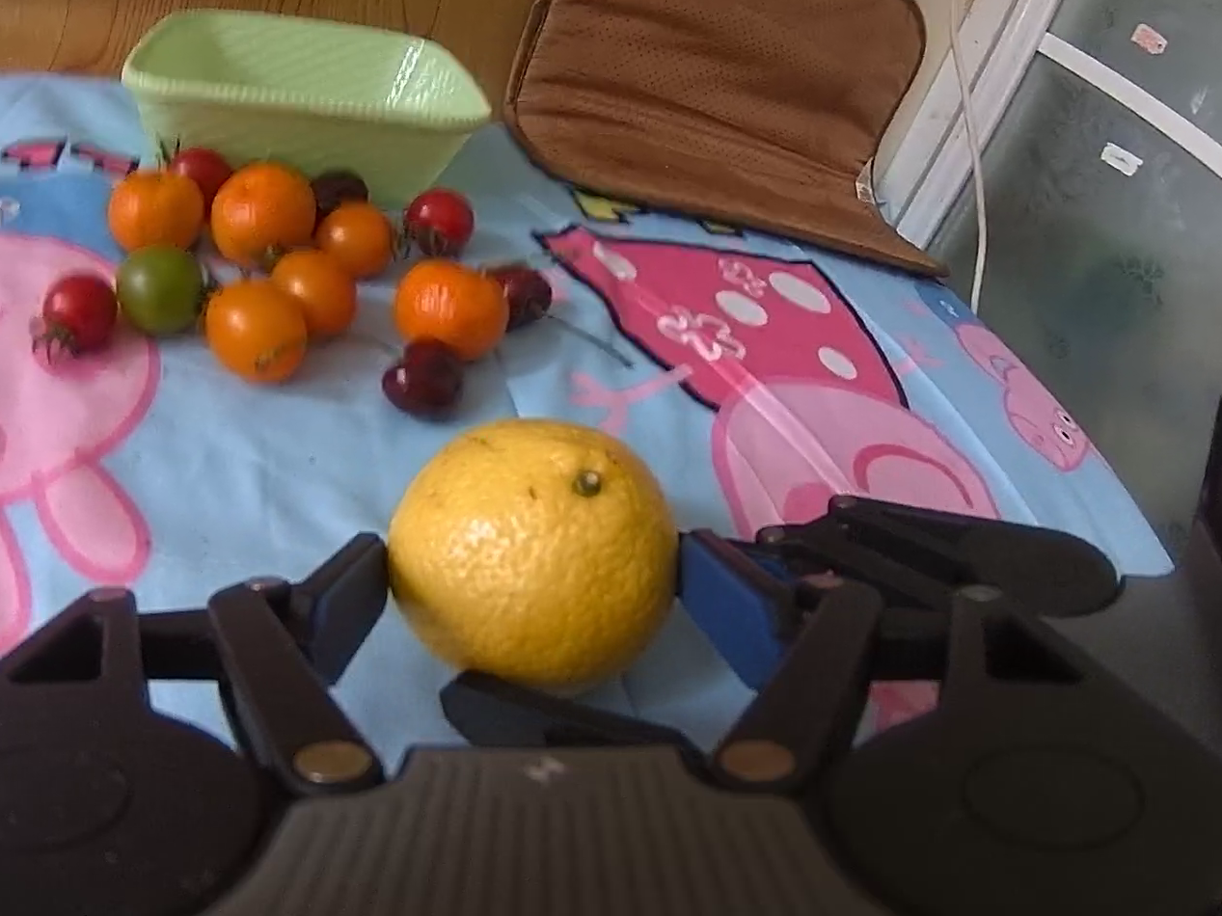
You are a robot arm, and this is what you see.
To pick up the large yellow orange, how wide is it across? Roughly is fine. About 60 millimeters
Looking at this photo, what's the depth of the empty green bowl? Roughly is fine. About 262 millimeters
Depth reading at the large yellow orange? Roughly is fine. About 131 millimeters
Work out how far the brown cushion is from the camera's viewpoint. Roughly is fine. About 513 millimeters
